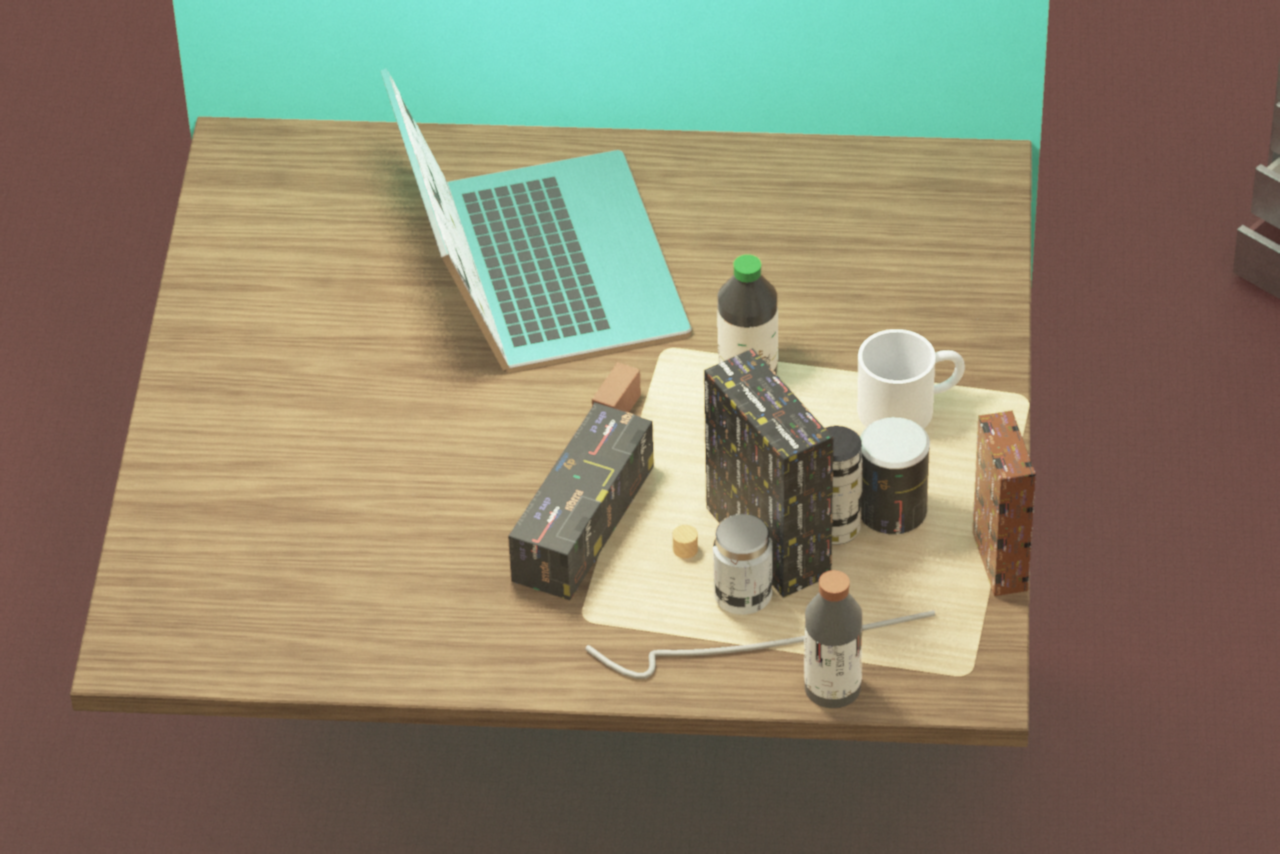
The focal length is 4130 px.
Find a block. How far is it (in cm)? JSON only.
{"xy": [620, 388], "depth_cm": 448.8}
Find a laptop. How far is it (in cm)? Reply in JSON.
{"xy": [549, 254], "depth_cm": 468.2}
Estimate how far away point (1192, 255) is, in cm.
602.5
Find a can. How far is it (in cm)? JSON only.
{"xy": [894, 476], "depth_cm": 431.0}
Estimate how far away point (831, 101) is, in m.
4.797
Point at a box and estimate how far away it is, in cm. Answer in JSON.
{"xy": [581, 501], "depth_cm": 432.6}
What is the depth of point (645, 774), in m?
5.358
